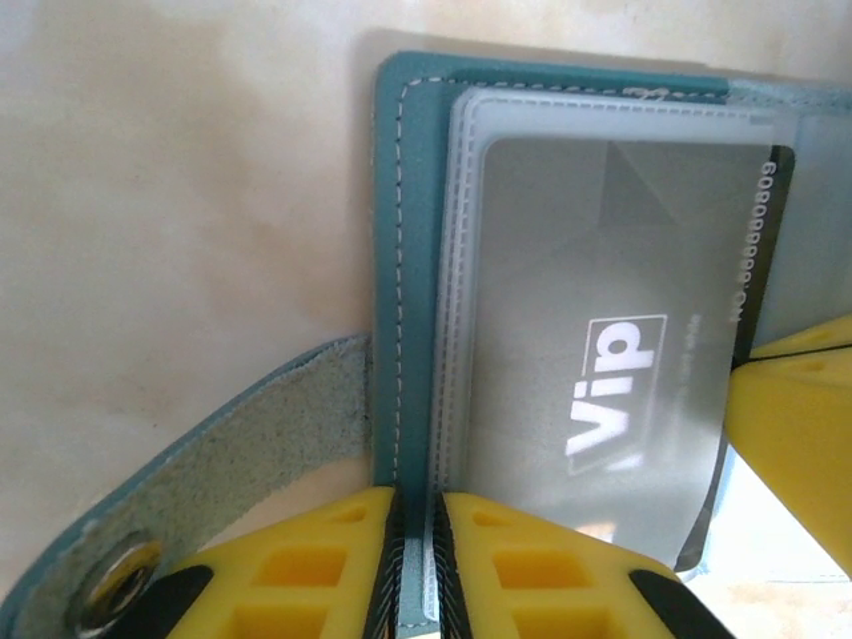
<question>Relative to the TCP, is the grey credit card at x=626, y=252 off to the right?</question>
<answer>Yes.</answer>
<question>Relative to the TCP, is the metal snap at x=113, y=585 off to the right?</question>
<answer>No.</answer>
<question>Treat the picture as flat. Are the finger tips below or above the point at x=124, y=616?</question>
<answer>Above.</answer>
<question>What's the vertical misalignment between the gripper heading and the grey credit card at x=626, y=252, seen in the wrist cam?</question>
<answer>Up: 1.8 in.</answer>
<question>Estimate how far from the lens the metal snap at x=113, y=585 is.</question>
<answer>2.0 in.</answer>
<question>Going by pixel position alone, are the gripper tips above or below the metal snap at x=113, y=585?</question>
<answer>Above.</answer>
